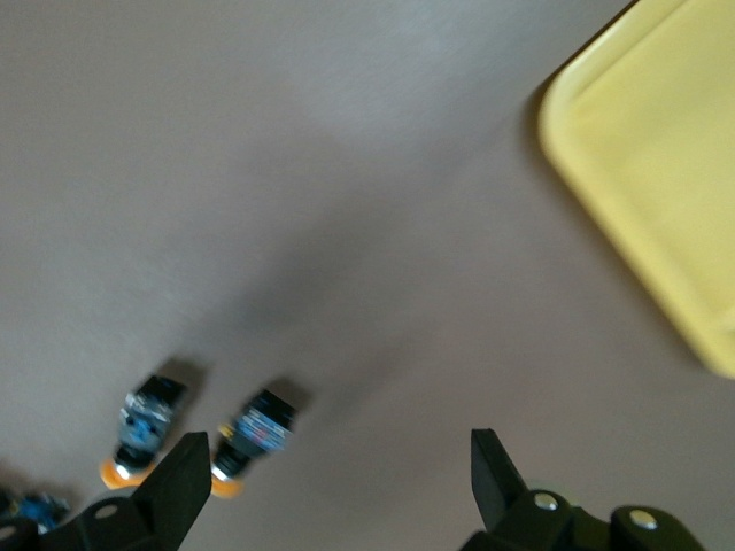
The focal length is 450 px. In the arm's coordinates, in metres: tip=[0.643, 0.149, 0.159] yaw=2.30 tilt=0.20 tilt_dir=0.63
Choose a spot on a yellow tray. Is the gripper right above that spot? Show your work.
Yellow tray: pixel (636, 129)
Where the gripper would land: (357, 289)
Gap right in the image ~ 0.182 m
Gap up in the image ~ 0.109 m
Image right, in the arm's axes = (cos(yaw), sin(yaw)) = (cos(2.30), sin(2.30)) = (-0.666, 0.746)
Image up, in the arm's axes = (-sin(yaw), cos(yaw)) = (-0.746, -0.666)
Move = gap right * image right + gap up * image up = 0.182 * (-0.666, 0.746) + 0.109 * (-0.746, -0.666) = (-0.203, 0.063) m
Target = tip + move = (0.643, 0.149) + (-0.203, 0.063) = (0.440, 0.212) m
Length of the move = sqrt((-0.203)**2 + 0.063**2) = 0.213 m
Lined up (within 0.02 m)? 0.213 >= 0.02, so no
